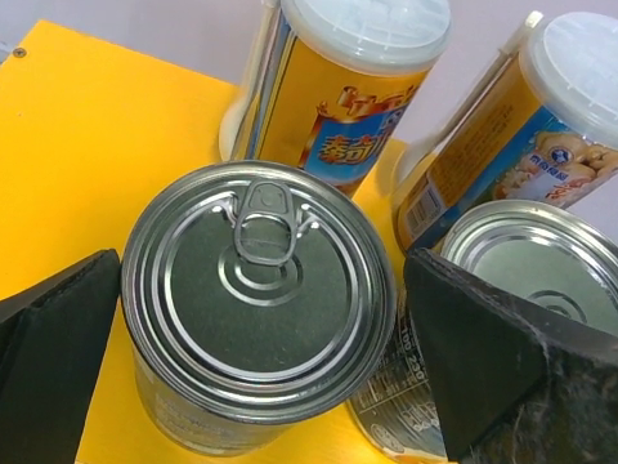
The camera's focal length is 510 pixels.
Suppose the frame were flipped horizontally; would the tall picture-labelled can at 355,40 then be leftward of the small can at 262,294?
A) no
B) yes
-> B
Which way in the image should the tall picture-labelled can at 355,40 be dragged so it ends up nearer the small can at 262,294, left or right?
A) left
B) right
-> A
